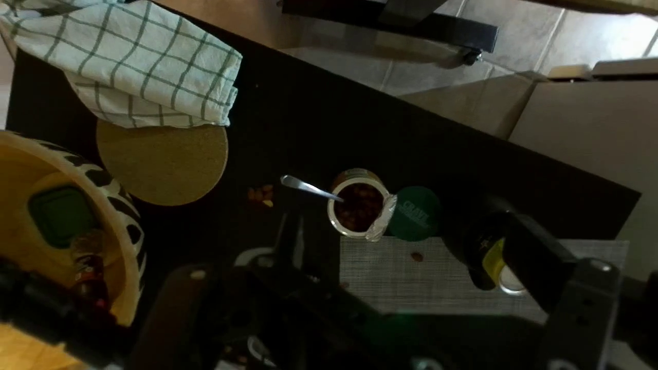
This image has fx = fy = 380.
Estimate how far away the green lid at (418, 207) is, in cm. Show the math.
Physical size: about 8.6 cm
Opposite edges: (410, 241), (424, 187)
Size in pixels = sqrt((424 - 410)^2 + (241 - 187)^2) = 56 px
Distance = focal length * physical size / size in pixels = 380 * 8.6 / 56 = 58.4 cm
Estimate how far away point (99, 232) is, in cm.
54.6
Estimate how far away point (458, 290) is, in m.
0.602
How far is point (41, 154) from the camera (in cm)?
39.1
